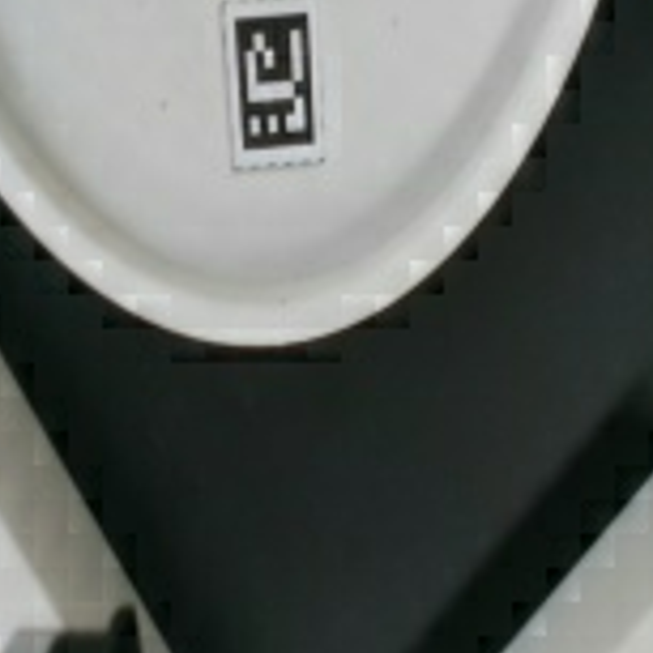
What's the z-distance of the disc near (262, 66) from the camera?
About 182 mm
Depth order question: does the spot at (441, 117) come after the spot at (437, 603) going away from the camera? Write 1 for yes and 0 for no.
0
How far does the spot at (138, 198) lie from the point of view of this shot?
About 190 mm
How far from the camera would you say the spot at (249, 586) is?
About 215 mm
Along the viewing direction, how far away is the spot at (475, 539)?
About 209 mm
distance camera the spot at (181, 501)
About 211 mm
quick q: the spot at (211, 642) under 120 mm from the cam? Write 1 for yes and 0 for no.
0
